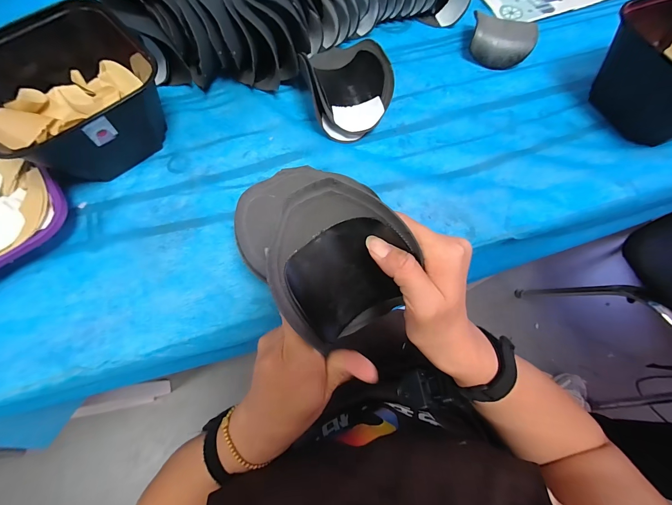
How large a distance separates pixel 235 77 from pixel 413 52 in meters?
0.28

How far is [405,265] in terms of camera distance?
0.20 metres

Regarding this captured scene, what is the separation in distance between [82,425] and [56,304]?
2.983 ft

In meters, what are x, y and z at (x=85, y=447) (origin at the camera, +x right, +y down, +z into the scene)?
(-0.784, 0.609, 0.946)

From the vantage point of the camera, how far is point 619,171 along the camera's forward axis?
0.39m

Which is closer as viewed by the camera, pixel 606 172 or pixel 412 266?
pixel 412 266

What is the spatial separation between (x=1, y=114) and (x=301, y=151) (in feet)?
1.04

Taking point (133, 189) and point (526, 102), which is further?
point (526, 102)

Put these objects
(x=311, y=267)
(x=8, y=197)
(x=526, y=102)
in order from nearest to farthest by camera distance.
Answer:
(x=311, y=267), (x=8, y=197), (x=526, y=102)

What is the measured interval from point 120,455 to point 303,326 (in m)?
1.20

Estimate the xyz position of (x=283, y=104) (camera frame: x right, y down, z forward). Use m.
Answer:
(-0.075, -0.211, 0.431)

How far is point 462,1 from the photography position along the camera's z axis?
0.47m

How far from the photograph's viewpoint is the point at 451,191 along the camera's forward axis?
377mm

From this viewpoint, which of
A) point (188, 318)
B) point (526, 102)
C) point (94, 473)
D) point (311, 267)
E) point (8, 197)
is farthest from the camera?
point (94, 473)

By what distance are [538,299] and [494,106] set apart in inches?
37.37

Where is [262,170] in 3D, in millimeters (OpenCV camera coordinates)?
(-95, -107, 395)

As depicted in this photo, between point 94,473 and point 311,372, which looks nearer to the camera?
point 311,372

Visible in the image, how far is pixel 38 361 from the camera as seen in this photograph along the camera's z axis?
30.4 cm

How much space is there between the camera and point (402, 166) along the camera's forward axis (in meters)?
0.39

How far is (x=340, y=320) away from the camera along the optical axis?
0.25 meters

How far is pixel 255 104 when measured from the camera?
43.2 centimetres

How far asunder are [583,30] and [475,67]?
216mm

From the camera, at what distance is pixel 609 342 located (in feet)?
3.46
